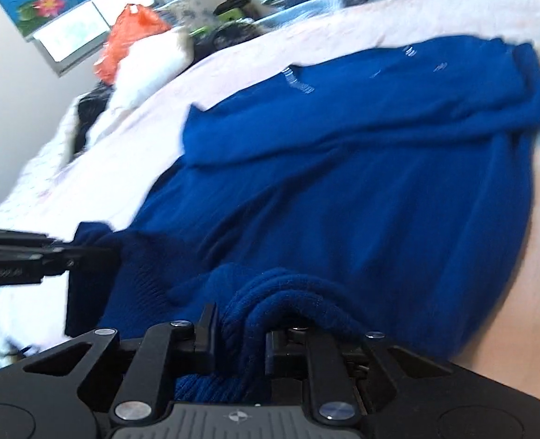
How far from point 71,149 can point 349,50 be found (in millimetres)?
1025

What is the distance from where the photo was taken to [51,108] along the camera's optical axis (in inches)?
78.03

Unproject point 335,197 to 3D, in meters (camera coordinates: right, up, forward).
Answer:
(0.049, 0.016, 0.259)

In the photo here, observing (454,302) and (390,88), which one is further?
(390,88)

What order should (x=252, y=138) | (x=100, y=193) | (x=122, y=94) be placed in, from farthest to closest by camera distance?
1. (x=122, y=94)
2. (x=100, y=193)
3. (x=252, y=138)

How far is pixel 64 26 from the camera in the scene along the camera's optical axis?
1.926m

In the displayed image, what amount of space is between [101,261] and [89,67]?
8.258ft

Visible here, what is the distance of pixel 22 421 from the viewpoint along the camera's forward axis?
4.1 centimetres

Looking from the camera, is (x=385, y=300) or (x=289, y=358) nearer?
(x=289, y=358)

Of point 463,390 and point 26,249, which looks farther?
point 26,249

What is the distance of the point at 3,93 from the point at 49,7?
727mm

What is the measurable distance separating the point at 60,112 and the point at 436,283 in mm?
2542

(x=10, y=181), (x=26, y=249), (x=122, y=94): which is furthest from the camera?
(x=10, y=181)

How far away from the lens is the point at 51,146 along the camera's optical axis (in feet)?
3.997

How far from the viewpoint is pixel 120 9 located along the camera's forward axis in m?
2.212

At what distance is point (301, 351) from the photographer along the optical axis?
3.45 inches

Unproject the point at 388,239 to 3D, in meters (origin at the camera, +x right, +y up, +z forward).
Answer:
(0.073, -0.012, 0.207)

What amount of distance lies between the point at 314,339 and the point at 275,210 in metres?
0.195

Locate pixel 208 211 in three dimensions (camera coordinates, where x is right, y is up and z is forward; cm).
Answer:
(-5.9, 0.7, 33.1)

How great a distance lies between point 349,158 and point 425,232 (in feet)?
0.370

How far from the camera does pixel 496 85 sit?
24.2cm

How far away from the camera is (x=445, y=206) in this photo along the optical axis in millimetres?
204

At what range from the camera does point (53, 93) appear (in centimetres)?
197.7
